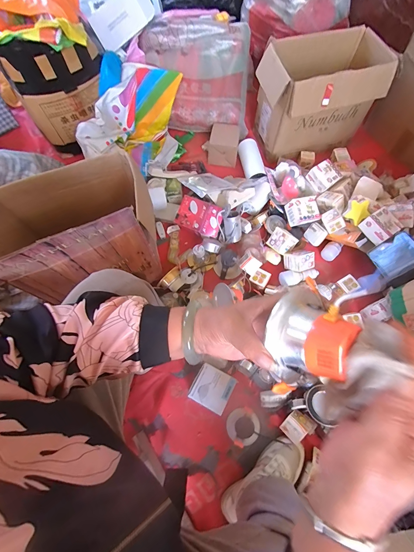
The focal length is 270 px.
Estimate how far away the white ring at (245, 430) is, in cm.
71.1
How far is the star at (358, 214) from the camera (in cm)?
83.3
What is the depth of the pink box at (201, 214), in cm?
92.0
